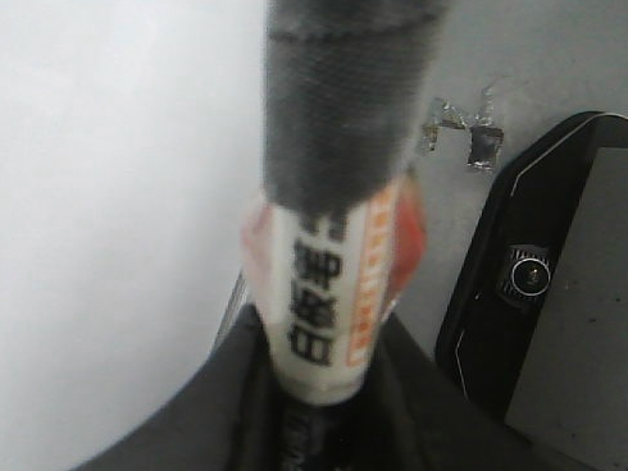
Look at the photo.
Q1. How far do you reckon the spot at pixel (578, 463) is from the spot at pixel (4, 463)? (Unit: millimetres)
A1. 555 mm

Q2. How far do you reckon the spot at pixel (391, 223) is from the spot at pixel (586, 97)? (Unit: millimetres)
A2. 1054 mm

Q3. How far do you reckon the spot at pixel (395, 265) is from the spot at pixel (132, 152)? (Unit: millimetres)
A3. 222 mm

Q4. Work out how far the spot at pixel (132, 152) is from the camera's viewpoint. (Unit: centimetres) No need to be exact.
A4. 29 cm

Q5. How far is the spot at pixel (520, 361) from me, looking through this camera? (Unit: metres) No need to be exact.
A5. 0.86 m

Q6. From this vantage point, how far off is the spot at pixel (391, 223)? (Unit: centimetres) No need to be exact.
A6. 8 cm

